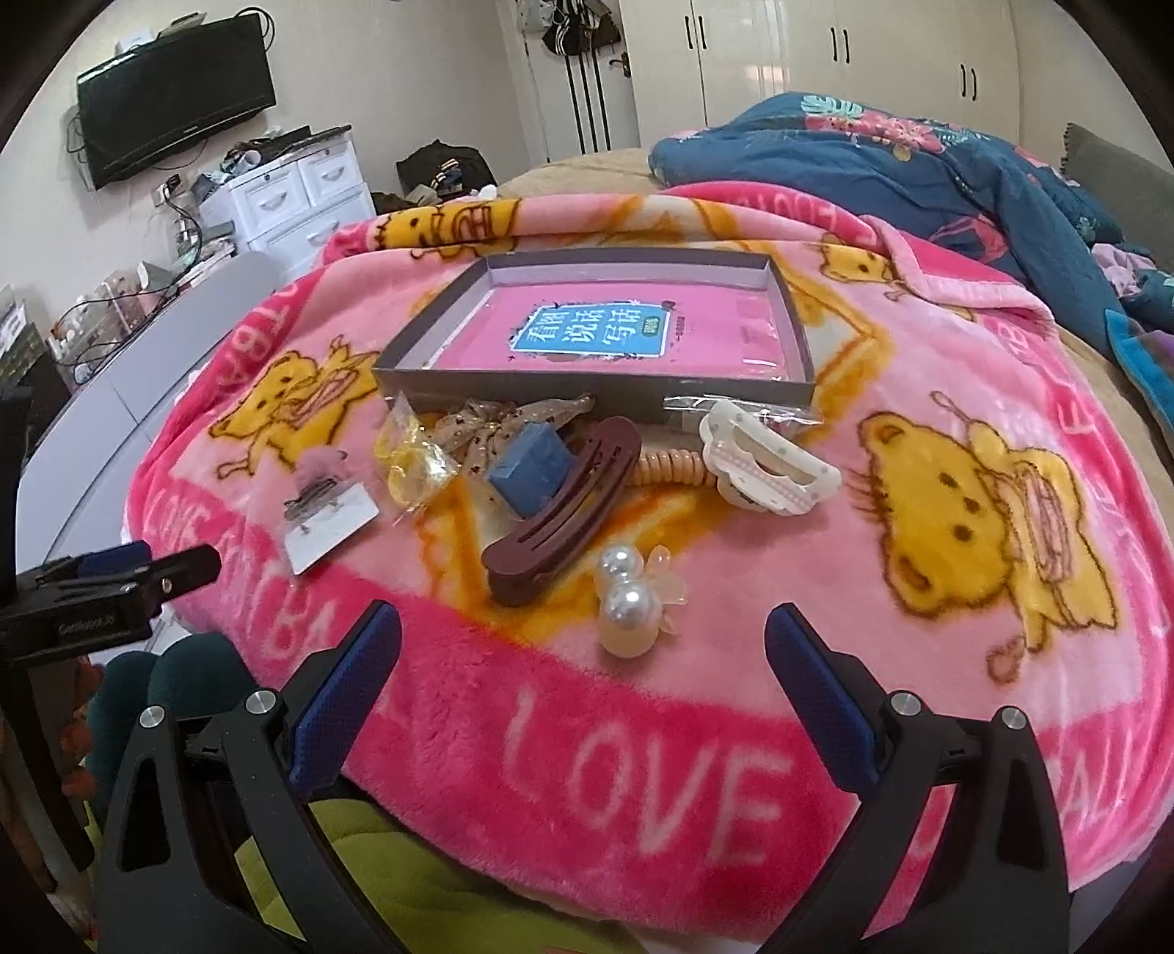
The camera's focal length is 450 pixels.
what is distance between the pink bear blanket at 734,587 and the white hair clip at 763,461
approximately 0.062 m
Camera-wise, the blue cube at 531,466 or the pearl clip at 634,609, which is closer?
the pearl clip
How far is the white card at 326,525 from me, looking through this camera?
approximately 0.238 m
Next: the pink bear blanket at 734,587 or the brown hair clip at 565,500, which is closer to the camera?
the pink bear blanket
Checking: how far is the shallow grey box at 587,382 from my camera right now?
approximately 0.262 m
